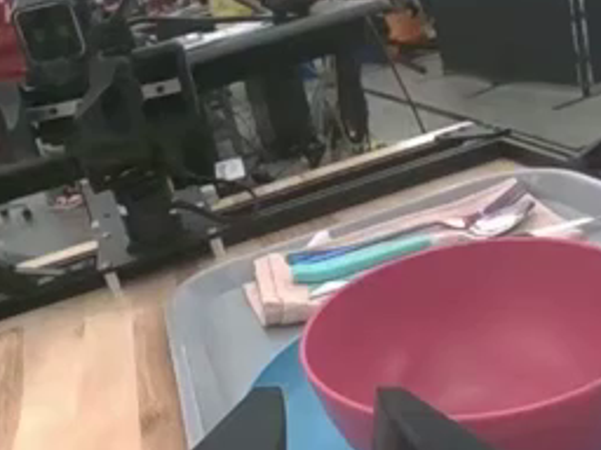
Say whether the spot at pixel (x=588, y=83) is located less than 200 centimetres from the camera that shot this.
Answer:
No
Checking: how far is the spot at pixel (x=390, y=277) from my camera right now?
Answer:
~38.8 centimetres
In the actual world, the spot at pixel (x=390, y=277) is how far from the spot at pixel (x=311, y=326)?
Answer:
~6.0 centimetres
